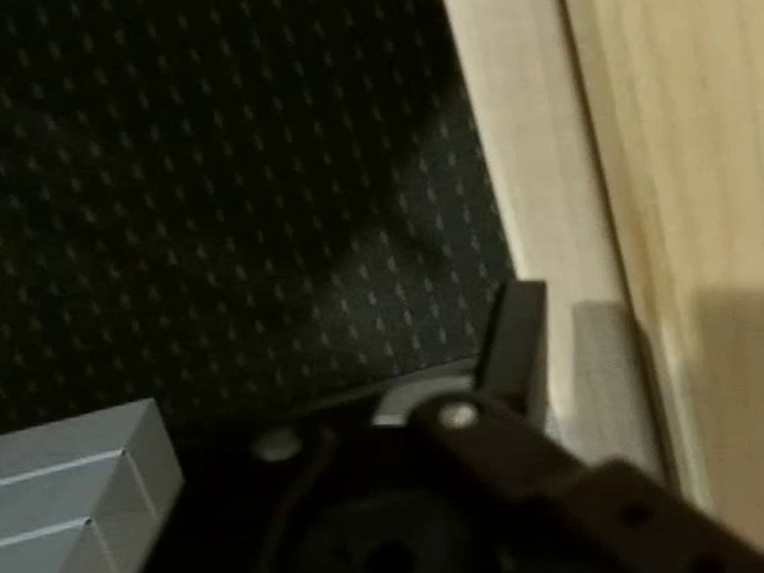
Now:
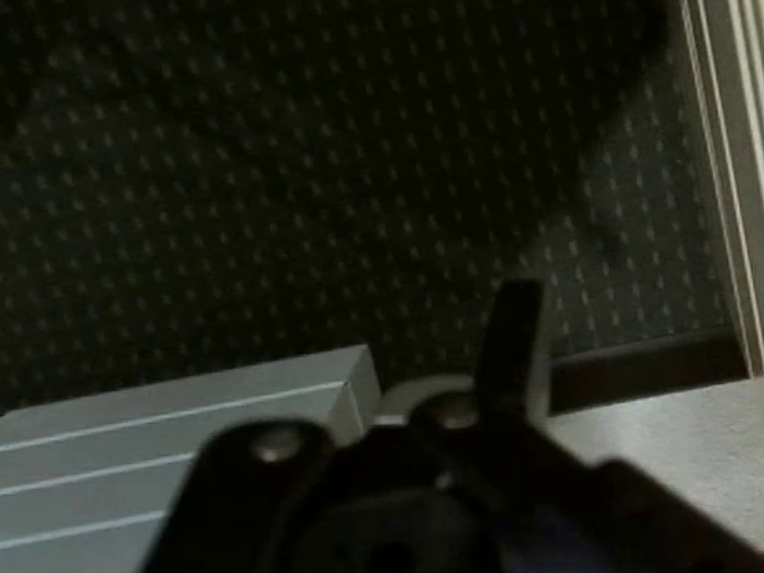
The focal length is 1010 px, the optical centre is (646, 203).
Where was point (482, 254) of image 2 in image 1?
[289, 276]
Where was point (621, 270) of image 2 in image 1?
[447, 285]
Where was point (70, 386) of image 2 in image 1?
out of view
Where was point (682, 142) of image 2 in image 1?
hidden
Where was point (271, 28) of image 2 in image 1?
[19, 35]
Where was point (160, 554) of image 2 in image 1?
on the gripper
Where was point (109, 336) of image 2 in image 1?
out of view
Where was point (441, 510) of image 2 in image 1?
on the gripper
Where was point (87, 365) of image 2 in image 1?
out of view
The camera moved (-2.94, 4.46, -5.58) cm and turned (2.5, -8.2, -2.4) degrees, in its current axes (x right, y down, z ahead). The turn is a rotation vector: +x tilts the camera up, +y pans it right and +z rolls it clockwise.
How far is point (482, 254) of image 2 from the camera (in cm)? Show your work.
In image 1: (289, 276)
Lens distortion: small
Corrected for the turn = (289, 276) rotated by (-2.5, 8.2, 2.4) degrees = (440, 305)
Parallax in y = 305 - 254 = 51 px
Pixels from centre = 305 - 203 = 102 px
Depth = (focal length * move down - pixels from centre * move ahead) / parallax = (1010 * 4.46 - 102 * (-5.58)) / 51 = (4504.6 - (-569.16)) / 51 = 5073.76 / 51 = 99.5 cm
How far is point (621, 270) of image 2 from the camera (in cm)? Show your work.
In image 1: (447, 285)
Lens distortion: small
Corrected for the turn = (447, 285) rotated by (-2.5, 8.2, 2.4) degrees = (589, 322)
Parallax in y = 322 - 270 = 52 px
Pixels from centre = 322 - 203 = 119 px
Depth = (focal length * move down - pixels from centre * move ahead) / parallax = (1010 * 4.46 - 119 * (-5.58)) / 52 = (4504.6 - (-664.02)) / 52 = 5168.62 / 52 = 99.4 cm
